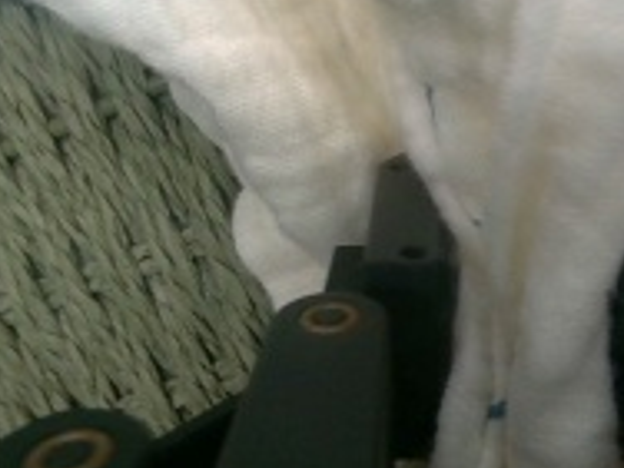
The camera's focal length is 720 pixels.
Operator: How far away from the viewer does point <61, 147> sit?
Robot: roughly 130 millimeters
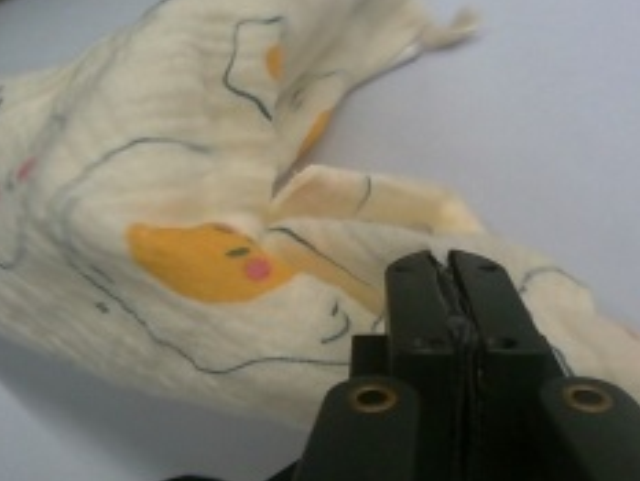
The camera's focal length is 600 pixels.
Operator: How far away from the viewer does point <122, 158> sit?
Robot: roughly 170 millimeters
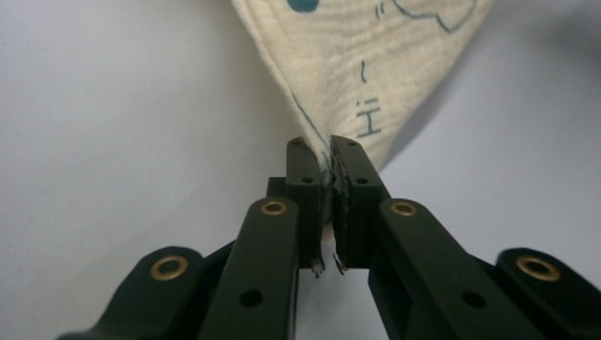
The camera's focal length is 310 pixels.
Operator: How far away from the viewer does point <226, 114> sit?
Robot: roughly 135 millimeters
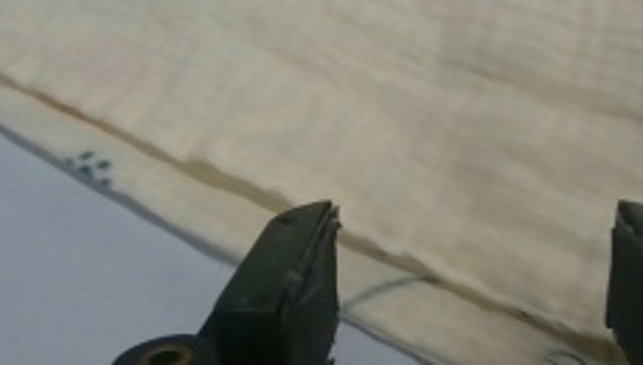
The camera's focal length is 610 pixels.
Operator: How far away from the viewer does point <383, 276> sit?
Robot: roughly 151 millimeters
